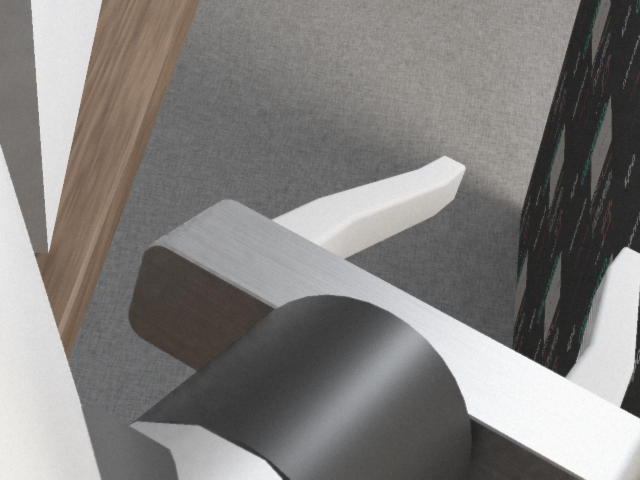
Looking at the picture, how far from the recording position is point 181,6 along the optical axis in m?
0.760

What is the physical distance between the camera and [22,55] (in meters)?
0.537

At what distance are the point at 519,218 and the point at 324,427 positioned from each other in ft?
4.469

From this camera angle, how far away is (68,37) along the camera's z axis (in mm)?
630

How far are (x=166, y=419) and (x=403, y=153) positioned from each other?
55.96 inches

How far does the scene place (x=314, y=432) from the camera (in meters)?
0.285

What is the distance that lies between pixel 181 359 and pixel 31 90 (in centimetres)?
21.6

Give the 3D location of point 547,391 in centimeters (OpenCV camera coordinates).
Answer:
(5.9, 4.0, 35.3)

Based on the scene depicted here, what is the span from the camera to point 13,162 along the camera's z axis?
0.578 meters

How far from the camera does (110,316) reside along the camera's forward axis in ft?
4.783

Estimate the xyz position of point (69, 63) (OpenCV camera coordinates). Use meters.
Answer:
(-0.119, -0.084, 0.641)

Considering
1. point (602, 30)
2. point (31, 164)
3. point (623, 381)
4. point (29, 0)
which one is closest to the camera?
point (623, 381)

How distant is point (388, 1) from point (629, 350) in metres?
1.562

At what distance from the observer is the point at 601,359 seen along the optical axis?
1.273 ft

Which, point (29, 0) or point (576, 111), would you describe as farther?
point (576, 111)

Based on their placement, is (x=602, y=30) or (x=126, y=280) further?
(x=126, y=280)

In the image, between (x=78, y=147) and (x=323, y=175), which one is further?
(x=323, y=175)

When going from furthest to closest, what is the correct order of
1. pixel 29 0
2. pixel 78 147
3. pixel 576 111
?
pixel 576 111
pixel 78 147
pixel 29 0

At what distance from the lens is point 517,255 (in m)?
1.582

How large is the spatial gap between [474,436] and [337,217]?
0.101 meters

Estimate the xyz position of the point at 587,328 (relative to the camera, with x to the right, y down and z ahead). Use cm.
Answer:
(8.4, 2.8, 42.4)

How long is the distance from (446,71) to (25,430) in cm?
163.6

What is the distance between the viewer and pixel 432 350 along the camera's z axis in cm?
32.8
